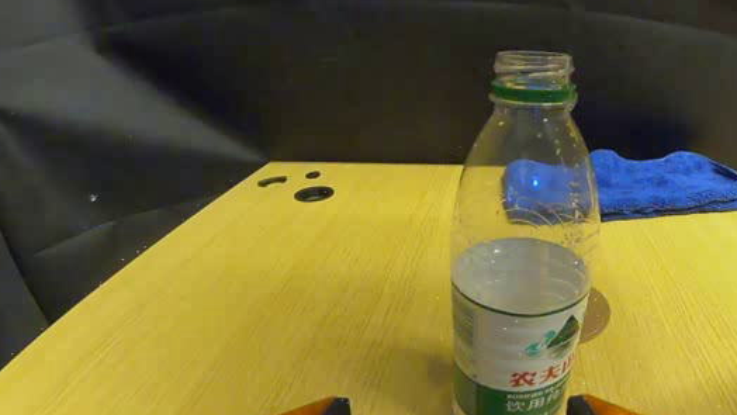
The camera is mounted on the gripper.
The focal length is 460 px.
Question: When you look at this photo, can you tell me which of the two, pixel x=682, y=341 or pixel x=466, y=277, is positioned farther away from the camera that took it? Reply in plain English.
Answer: Farther: pixel x=682, y=341

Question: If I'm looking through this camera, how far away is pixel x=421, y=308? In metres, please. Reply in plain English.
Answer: Maybe 0.354 meters.

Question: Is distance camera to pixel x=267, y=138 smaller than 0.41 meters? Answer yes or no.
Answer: No

